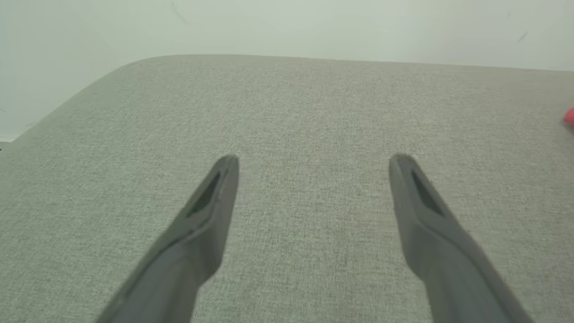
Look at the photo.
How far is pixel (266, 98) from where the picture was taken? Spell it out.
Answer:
thirty-eight centimetres
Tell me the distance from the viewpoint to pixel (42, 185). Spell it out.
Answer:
twenty-nine centimetres
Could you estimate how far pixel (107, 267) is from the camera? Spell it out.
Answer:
twenty-three centimetres
